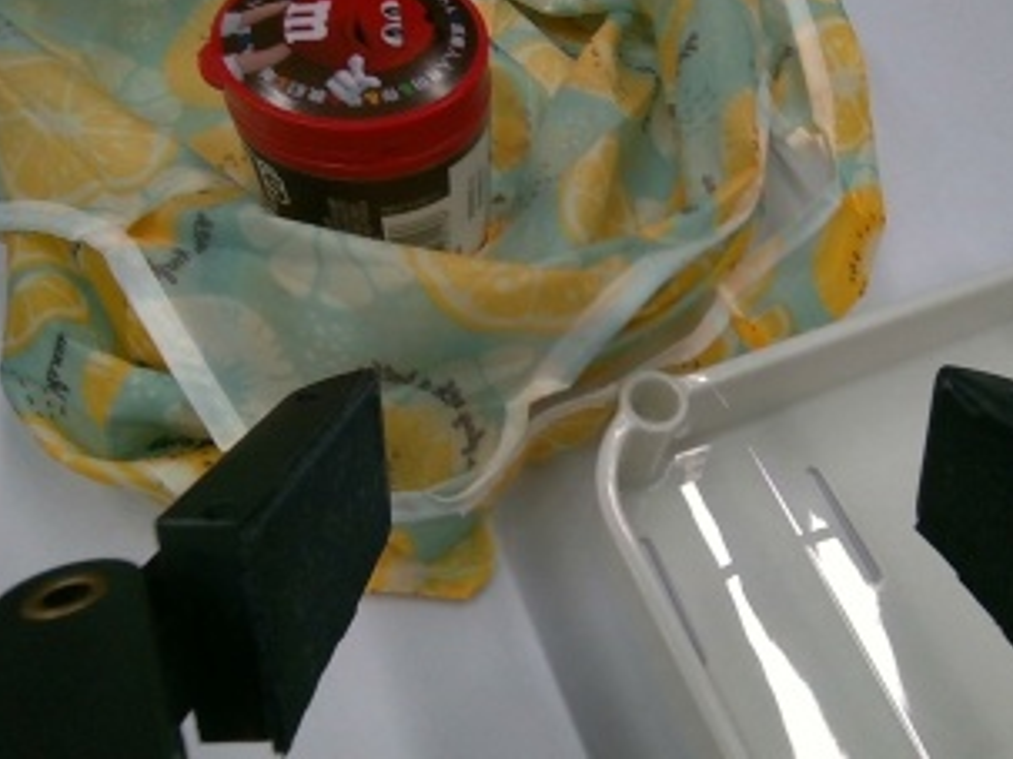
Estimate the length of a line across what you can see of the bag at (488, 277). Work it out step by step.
True size ≈ 22.8 cm
Edge pixels: (8, 277), (867, 277)
Size in the image = 867 - 8 = 859 px
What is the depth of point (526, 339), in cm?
15.9
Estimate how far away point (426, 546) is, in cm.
17.3
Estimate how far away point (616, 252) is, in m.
0.17
